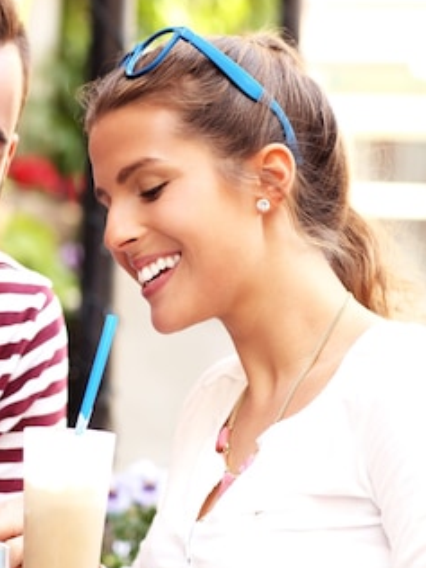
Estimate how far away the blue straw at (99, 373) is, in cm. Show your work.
Edge pixels: (114, 313), (79, 434)
Real size ≈ 15.3 cm
Size in the image = √((114 - 79)² + (434 - 313)²) = 126 px
Focal length ≈ 1780 px
Depth = focal length · real size / size in the image = 1780 · 15.3 / 126 = 216.1 cm
